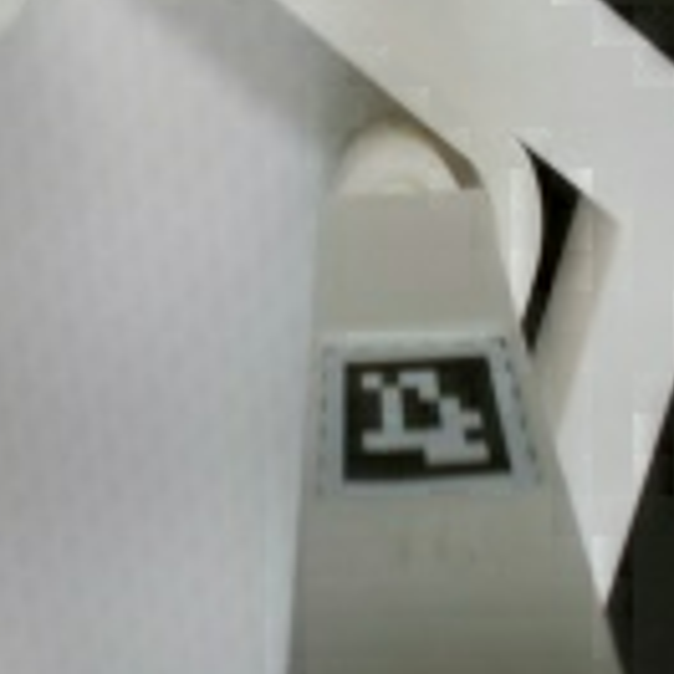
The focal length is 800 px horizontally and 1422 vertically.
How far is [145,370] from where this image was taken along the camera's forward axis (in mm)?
197

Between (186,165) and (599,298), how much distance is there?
0.10 m

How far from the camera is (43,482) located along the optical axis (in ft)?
0.66

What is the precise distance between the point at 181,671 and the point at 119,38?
8.9 cm

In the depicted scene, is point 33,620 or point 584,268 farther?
point 33,620

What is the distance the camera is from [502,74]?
16.2cm

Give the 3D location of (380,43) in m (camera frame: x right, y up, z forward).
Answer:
(0.009, 0.033, 0.162)

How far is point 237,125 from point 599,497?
0.314 ft

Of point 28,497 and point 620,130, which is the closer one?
point 620,130

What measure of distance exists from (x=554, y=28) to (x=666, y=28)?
40 mm

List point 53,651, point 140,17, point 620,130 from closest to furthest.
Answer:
point 620,130, point 140,17, point 53,651

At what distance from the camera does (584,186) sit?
6.55 inches

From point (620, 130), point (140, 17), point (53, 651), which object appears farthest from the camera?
point (53, 651)

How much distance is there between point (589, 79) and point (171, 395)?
10.5 cm

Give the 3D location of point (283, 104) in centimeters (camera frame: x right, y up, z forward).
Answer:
(-1.2, 3.0, 18.7)

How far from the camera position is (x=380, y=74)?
6.45 inches

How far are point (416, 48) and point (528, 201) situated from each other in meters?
0.03

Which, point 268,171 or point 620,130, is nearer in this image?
point 620,130

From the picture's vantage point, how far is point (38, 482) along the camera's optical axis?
0.659 feet

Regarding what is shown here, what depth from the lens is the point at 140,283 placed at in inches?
7.62

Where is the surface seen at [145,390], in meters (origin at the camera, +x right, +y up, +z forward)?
(-0.046, -0.007, 0.197)

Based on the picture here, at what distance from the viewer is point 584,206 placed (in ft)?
0.58

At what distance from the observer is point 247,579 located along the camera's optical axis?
0.20 meters
